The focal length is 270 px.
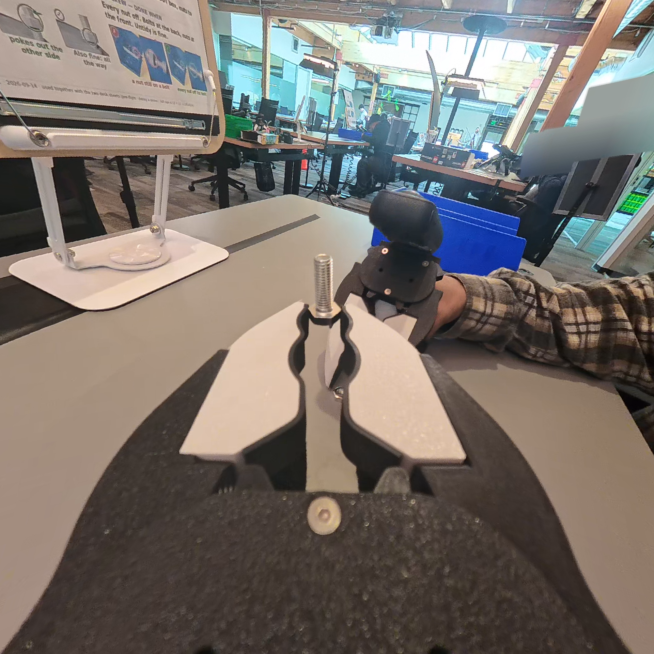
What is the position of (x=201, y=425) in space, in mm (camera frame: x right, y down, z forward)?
(-31, 25, 69)

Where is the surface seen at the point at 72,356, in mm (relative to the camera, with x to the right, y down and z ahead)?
(-230, 27, 248)

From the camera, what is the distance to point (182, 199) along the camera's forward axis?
299.3 centimetres

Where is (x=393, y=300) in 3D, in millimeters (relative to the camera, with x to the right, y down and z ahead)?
(63, -25, 259)

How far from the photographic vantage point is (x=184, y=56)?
1.091 ft

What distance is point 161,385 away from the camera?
239 mm

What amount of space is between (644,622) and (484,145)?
18.075 feet

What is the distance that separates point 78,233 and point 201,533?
4.277 ft

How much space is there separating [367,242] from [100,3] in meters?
0.497

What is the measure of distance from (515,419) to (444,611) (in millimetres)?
299

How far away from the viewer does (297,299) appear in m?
0.388

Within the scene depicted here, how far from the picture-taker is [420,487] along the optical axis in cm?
6.2

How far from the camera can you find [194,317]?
32.0 centimetres

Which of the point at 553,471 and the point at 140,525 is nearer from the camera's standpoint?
the point at 140,525

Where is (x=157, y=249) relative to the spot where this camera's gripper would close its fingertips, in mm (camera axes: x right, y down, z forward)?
(-254, -106, 269)

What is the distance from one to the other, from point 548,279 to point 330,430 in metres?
0.669

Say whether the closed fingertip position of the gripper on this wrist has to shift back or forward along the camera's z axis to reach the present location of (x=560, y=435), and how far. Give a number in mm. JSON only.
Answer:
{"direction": "forward", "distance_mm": 126}

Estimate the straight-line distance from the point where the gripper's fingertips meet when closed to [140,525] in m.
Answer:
0.109

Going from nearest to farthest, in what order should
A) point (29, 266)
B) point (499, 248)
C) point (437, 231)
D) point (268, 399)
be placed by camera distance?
point (268, 399) → point (437, 231) → point (29, 266) → point (499, 248)

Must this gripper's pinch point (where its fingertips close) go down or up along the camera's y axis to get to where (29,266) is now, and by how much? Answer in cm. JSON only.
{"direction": "up", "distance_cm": 6.5}

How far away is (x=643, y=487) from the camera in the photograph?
0.238m

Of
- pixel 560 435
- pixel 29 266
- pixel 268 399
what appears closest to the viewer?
pixel 268 399

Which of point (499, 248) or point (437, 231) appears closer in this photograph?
point (437, 231)

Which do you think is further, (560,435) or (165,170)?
(165,170)

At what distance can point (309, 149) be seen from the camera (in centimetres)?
287.1

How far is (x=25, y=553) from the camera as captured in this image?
5.68 inches

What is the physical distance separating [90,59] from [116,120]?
44 mm
